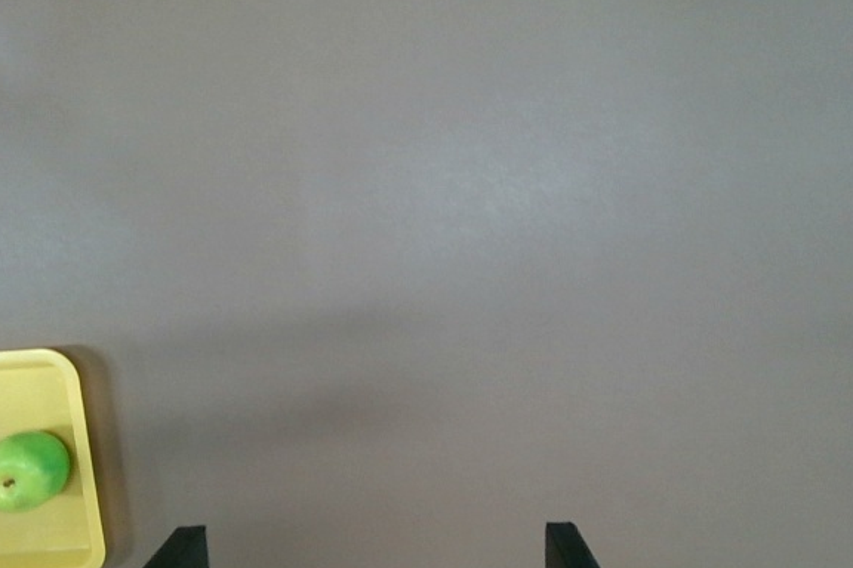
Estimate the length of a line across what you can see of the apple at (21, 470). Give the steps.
True span ≈ 7.8 cm
Endpoints: (5, 438), (39, 505)
Span in pixels = √((39 - 5)² + (505 - 438)²) = 75 px
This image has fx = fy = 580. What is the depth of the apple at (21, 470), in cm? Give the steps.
Distance from the camera = focal length × true span / span in pixels = 580 × 7.8 / 75 = 60.3 cm
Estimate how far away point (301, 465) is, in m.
0.64
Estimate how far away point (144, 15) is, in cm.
57.7
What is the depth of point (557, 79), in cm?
58.7
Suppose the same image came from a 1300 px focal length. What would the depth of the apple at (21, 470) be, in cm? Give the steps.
Distance from the camera = focal length × true span / span in pixels = 1300 × 7.8 / 75 = 135.2 cm
